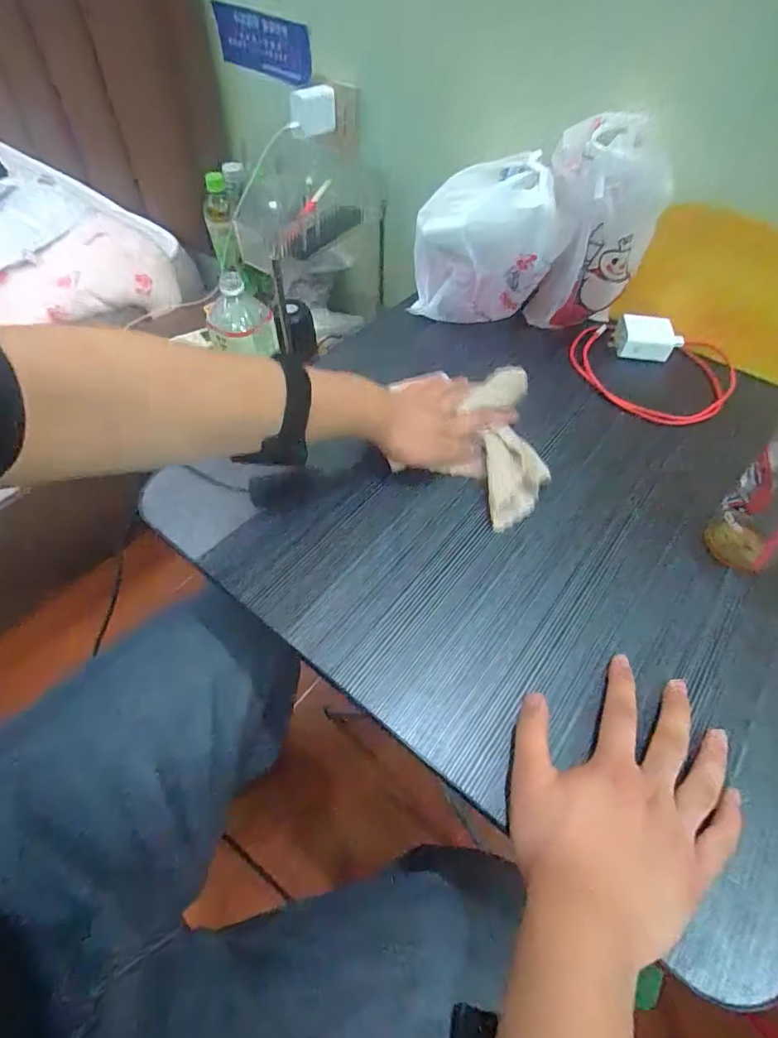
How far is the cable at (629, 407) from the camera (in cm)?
57.9
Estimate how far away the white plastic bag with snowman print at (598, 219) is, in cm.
54.7
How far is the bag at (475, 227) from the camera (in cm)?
59.8
